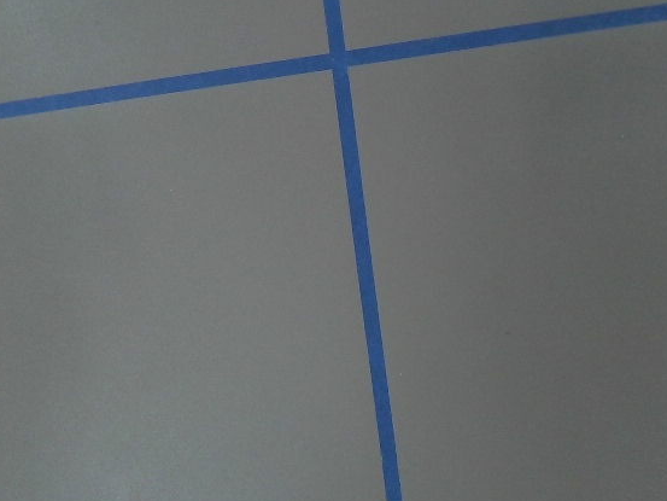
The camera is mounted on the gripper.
Looking through the camera, the surface at (95, 41) is about 36.2 cm away.
The surface at (427, 199) and the surface at (92, 290) sit about 23.0 cm from each other.
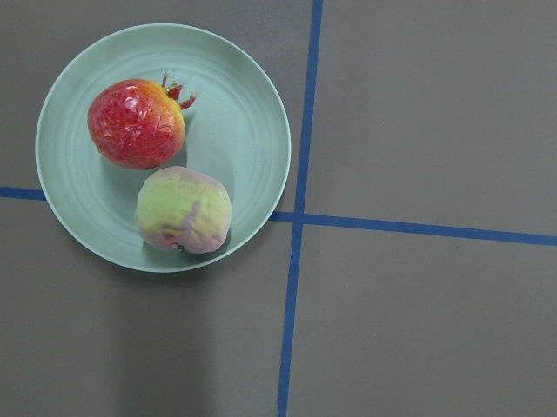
Looking through the camera, the surface at (371, 150) is about 40.4 cm away.
The surface at (18, 331) and the surface at (77, 233) sit about 11.2 cm from each other.
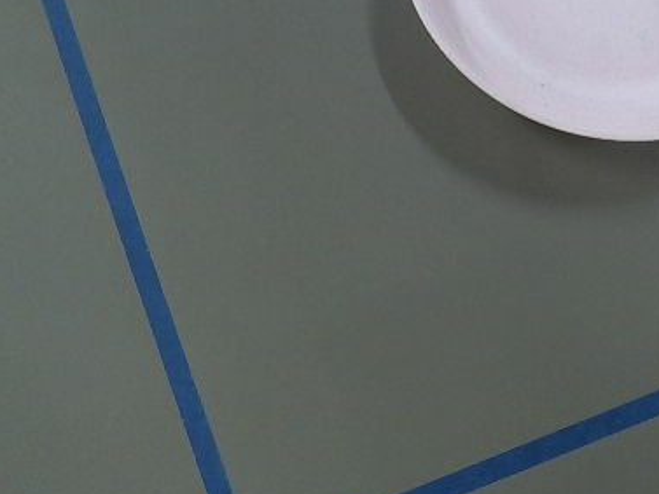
Looking through the camera, the surface at (642, 390) is about 33.9 cm away.
The surface at (18, 313) and the surface at (635, 41) sit about 30.1 cm from each other.
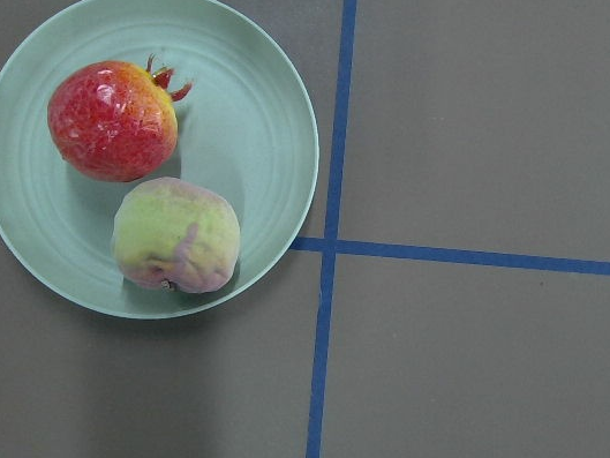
Looking through the camera, the surface at (166, 203) is about 31.5 cm away.
The surface at (492, 95) and the surface at (228, 7) sit about 20.8 cm from each other.
